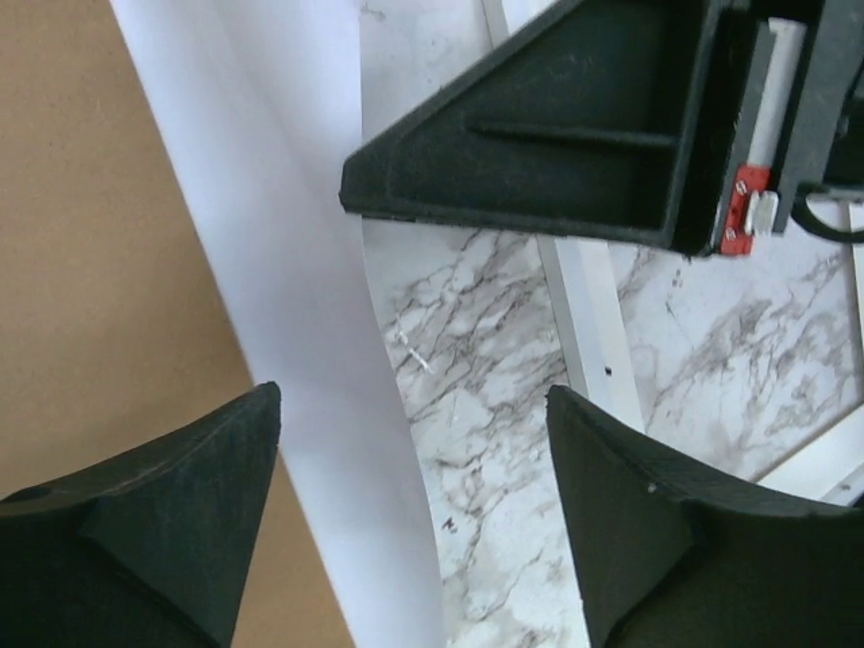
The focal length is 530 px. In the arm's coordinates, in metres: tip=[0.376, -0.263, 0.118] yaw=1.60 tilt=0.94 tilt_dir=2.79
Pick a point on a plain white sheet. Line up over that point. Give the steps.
Plain white sheet: at (250, 81)
Spot straight below the gripper: (319, 366)
Offset right in the picture ≈ -0.030 m
Offset up in the picture ≈ 0.120 m
Picture right, in the arm's axes = (cos(yaw), sin(yaw)) = (cos(1.60), sin(1.60)) = (-0.029, 1.000)
Picture up, in the arm's axes = (-sin(yaw), cos(yaw)) = (-1.000, -0.029)
Move = offset right × picture right + offset up × picture up = -0.030 × (-0.029, 1.000) + 0.120 × (-1.000, -0.029) = (-0.119, -0.033) m
New position = tip + move = (0.376, -0.263) + (-0.119, -0.033) = (0.257, -0.296) m
Length of the move = √((-0.119)² + (-0.033)²) = 0.123 m
Lined up before moving (within 0.02 m)? 0.123 ≥ 0.02, so no
